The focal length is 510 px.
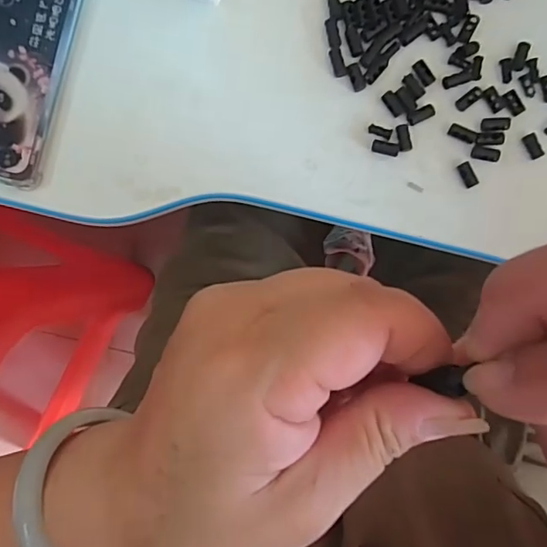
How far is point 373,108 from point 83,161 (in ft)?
0.674

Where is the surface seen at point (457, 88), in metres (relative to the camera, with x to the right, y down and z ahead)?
(0.130, -0.131, 0.362)

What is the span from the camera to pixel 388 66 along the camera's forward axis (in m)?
0.358

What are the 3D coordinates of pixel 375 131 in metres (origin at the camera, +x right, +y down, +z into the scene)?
(0.072, -0.100, 0.358)

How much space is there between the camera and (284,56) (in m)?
0.359

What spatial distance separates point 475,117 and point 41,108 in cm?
30.1

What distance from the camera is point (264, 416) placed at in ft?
0.391

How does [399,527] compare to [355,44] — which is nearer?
[399,527]

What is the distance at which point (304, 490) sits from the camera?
0.432ft

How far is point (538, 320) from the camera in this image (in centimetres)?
11.2

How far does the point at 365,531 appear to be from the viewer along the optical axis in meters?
0.248

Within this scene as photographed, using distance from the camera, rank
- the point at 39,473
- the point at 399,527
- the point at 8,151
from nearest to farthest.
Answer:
the point at 39,473 < the point at 399,527 < the point at 8,151

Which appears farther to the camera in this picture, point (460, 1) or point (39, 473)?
point (460, 1)

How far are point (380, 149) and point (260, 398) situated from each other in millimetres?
277

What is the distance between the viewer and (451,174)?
0.359 meters

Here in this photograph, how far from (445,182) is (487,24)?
0.390 feet

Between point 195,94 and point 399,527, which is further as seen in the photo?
point 195,94

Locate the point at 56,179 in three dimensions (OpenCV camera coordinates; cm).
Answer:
(-15.1, -6.5, 35.3)

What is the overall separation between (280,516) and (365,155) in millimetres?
278

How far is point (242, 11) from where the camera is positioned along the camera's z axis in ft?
1.168

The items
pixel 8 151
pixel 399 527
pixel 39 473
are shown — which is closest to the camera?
pixel 39 473

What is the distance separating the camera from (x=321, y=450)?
0.135 meters
